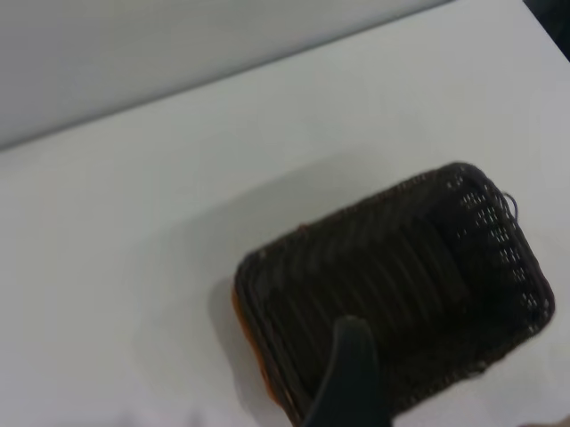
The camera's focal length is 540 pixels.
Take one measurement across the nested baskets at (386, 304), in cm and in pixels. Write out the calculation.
Actual size: about 30.5 cm
Edge pixels: (259, 360), (527, 243)
Size in pixels = sqrt((527 - 259)^2 + (360 - 243)^2) = 292 px
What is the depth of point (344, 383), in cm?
9.4
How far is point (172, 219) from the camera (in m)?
0.661
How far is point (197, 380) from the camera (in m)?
0.604
